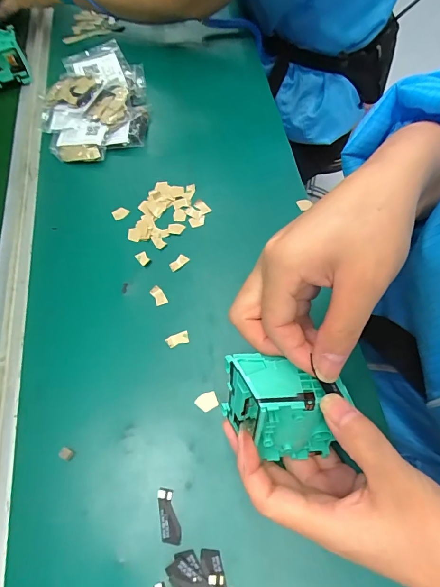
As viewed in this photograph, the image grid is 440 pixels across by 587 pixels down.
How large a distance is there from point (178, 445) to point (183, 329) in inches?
3.95

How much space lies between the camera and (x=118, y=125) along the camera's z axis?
44.9cm

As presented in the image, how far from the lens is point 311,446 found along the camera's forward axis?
0.256 meters

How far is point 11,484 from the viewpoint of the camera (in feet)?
0.961

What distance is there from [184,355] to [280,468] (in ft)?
0.408

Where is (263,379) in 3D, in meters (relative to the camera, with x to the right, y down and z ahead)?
(0.026, 0.052, 0.222)

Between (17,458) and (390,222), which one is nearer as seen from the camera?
(390,222)

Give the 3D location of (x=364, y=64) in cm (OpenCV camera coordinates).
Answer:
(24.5, -38.8, 62.4)

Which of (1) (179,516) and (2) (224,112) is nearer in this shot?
(1) (179,516)

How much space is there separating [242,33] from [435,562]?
0.637 meters

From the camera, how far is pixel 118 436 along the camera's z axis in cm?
30.3

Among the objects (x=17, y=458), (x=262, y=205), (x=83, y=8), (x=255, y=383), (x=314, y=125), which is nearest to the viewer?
(x=255, y=383)

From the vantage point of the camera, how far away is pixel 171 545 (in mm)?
266

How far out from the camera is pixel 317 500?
21.2 centimetres

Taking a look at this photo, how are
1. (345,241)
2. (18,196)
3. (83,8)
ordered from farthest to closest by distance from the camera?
(83,8)
(18,196)
(345,241)

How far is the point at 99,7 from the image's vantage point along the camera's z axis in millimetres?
504

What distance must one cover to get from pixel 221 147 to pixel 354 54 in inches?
9.95

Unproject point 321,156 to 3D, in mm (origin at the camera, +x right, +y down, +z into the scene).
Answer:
(201, -271, 727)

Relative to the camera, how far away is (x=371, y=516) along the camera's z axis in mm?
197

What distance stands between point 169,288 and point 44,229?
16.3cm

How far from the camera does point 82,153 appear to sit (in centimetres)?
43.6

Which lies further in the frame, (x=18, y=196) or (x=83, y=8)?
(x=83, y=8)

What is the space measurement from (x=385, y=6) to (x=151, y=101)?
1.269 ft
